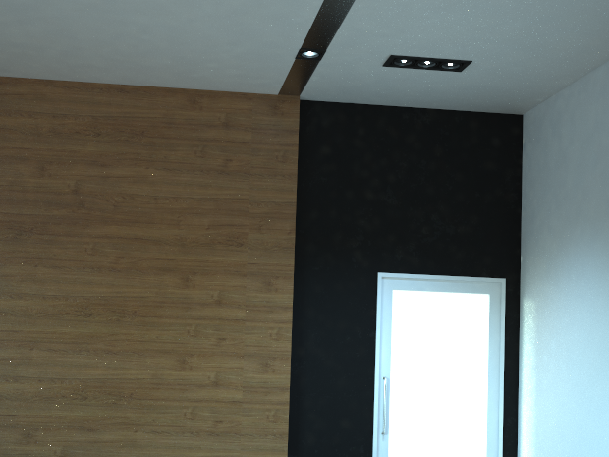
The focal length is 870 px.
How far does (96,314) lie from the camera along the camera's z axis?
7397 mm

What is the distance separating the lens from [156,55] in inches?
273

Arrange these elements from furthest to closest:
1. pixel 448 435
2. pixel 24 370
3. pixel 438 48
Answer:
pixel 448 435 > pixel 24 370 > pixel 438 48

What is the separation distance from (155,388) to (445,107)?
3.68 metres

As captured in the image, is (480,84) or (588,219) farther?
(480,84)

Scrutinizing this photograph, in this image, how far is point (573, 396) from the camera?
7.03m

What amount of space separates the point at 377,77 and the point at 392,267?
174 centimetres

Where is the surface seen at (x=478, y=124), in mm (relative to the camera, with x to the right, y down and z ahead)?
(1613, -960, 8330)

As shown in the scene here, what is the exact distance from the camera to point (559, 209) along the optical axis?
752 cm

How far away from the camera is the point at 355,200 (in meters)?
8.03

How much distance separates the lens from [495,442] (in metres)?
7.95

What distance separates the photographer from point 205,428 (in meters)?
7.42

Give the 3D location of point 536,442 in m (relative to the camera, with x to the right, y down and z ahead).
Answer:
(2.01, 1.86, 7.60)

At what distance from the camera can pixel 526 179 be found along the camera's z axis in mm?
8217

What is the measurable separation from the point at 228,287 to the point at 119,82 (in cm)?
204

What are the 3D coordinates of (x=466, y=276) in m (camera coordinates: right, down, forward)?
(1.48, 0.45, 8.11)

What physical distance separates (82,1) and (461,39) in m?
2.70

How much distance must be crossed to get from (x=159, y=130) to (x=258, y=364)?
2244mm

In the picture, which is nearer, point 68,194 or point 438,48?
point 438,48

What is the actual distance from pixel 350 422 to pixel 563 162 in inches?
113

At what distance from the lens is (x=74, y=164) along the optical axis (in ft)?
24.7

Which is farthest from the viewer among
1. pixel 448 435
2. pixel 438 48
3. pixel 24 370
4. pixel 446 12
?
pixel 448 435

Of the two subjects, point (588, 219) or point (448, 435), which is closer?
point (588, 219)
